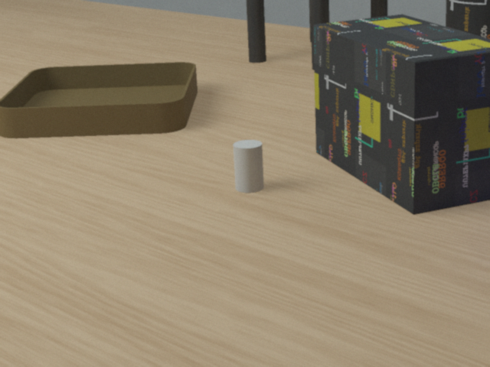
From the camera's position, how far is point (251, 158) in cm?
57.1

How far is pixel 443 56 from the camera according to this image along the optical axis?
512mm

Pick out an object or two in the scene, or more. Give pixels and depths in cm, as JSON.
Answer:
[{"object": "cap", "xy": [248, 166], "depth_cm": 57.2}]

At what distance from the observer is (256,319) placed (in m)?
0.43

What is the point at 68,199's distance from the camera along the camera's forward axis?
58.3 cm

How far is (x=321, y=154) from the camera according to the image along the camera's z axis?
0.63 m

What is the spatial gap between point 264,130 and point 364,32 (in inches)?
5.54

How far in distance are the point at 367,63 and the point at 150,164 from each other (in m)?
0.16

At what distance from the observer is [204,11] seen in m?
3.23

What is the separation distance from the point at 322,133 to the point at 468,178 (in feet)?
0.39

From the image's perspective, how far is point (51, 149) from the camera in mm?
680

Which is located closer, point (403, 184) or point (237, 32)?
point (403, 184)

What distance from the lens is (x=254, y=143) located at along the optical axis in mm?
577

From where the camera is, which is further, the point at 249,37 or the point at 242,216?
the point at 249,37

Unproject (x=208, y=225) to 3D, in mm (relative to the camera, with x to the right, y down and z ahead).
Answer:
(-20, 23, 533)

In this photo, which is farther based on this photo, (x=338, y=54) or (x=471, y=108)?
(x=338, y=54)

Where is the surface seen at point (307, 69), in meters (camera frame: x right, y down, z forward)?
(0.056, -0.102, 0.877)

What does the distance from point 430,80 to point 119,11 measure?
781 millimetres
